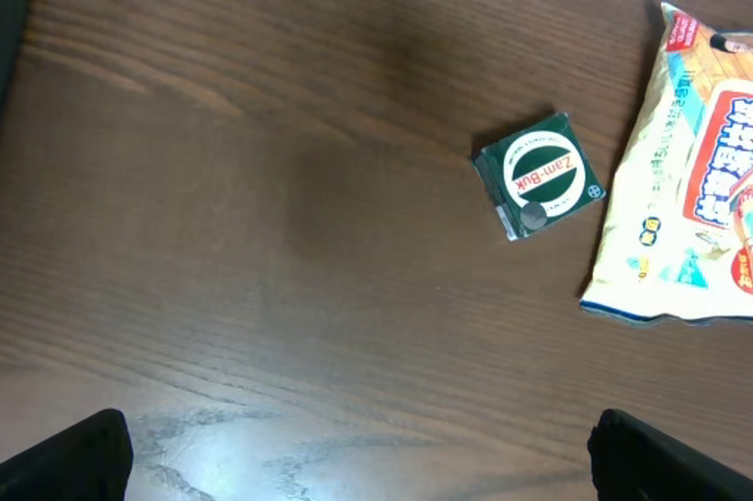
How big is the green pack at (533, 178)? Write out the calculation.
Actual size ≈ 6.4 cm
Edge pixels: (493, 198), (583, 156)
Size in pixels = √((583 - 493)² + (198 - 156)²) = 99 px
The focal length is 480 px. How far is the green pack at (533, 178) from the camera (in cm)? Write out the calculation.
Distance from the camera = focal length · actual size / size in pixels = 480 · 6.4 / 99 = 31.0 cm
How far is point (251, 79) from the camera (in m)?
0.310
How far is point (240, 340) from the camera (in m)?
0.300
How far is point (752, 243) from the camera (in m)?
0.299
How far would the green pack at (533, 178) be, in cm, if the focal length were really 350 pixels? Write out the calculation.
Distance from the camera = focal length · actual size / size in pixels = 350 · 6.4 / 99 = 22.6 cm
